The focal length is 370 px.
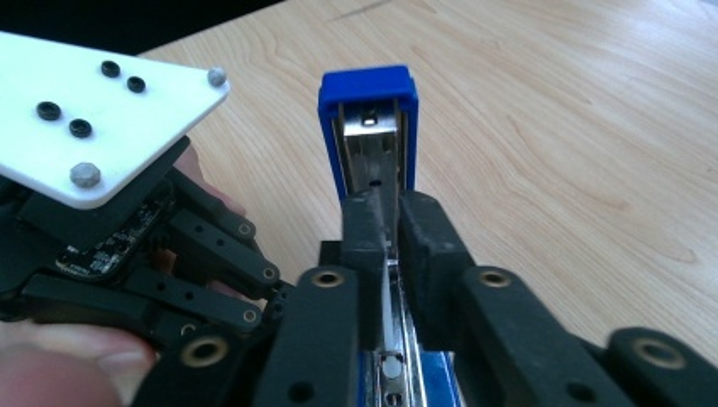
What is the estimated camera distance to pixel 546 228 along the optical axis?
21.5 centimetres

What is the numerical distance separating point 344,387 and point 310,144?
0.24 metres

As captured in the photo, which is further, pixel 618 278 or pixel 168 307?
pixel 618 278

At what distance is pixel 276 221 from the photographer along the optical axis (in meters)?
0.23

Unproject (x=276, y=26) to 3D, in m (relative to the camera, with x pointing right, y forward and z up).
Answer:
(-0.084, 0.378, 0.182)

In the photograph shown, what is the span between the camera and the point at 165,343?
0.13 meters

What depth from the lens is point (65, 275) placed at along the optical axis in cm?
11.5

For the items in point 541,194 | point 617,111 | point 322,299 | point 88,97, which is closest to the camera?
point 322,299

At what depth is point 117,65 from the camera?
97 mm

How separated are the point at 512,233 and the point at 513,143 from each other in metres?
0.07

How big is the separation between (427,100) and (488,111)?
0.154 feet

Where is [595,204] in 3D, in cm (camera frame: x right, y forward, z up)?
(14.4, 22.2, -0.1)

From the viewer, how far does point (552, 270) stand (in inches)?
7.87

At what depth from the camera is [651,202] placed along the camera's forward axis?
21.9 centimetres

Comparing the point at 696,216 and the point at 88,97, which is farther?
the point at 696,216

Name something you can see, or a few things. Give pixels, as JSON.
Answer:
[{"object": "metal rail", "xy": [390, 338]}]

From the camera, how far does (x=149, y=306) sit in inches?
4.87

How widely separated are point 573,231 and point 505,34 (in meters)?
0.21
